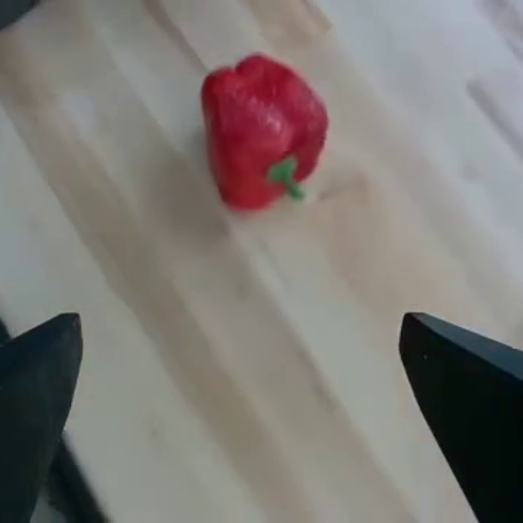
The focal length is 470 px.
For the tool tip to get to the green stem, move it 0.03 metres to the right, 0.01 metres up and 0.15 metres forward.
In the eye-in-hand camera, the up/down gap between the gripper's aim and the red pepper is 0.05 metres up.
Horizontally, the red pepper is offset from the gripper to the right.
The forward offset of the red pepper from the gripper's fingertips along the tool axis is 0.15 metres.
